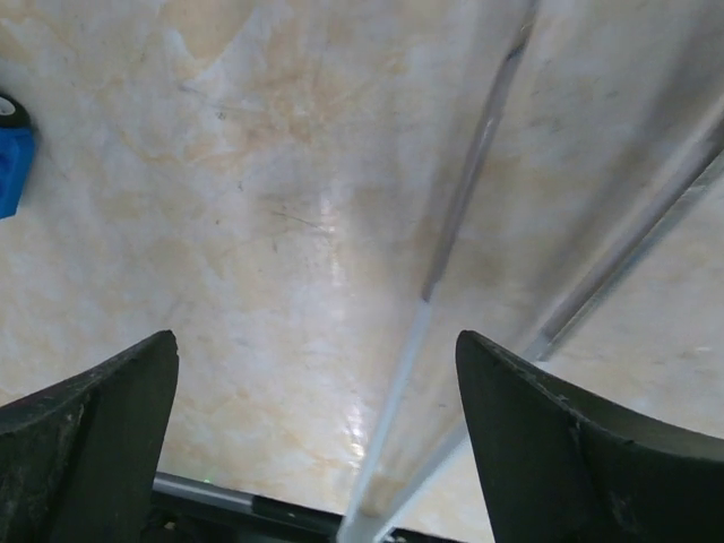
Depth-wise, of pixel (17,66) and pixel (105,420), the nearer is pixel (105,420).
Pixel (344,414) sits deeper in the scene than pixel (527,255), by 5 cm.
From where the picture was taken, pixel (93,214) is about 24 cm away.
The depth of pixel (680,236) is 16 cm.
In this image, the depth of pixel (66,115) is roughly 22 cm.
